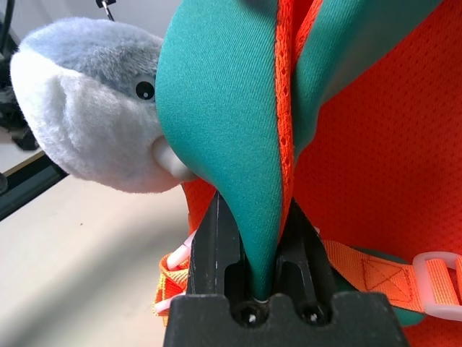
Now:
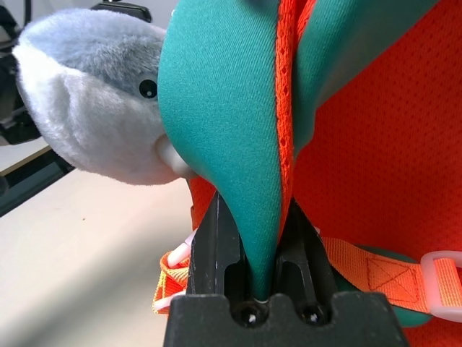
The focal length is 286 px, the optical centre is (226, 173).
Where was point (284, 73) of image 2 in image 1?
moved
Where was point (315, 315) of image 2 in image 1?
on the gripper
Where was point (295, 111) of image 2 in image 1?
on the gripper
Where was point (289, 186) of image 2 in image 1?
on the gripper
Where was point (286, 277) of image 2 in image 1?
on the gripper
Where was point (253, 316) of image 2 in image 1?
on the gripper
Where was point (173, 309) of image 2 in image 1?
on the gripper
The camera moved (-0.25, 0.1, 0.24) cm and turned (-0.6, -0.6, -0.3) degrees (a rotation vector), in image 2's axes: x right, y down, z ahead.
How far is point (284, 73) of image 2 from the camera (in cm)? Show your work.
Match in image 1: it moved, so can't triangulate
Depth: about 7.0 cm
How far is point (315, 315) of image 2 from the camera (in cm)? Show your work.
Match in image 1: it moves with the camera, so can't triangulate
Depth: about 6.6 cm
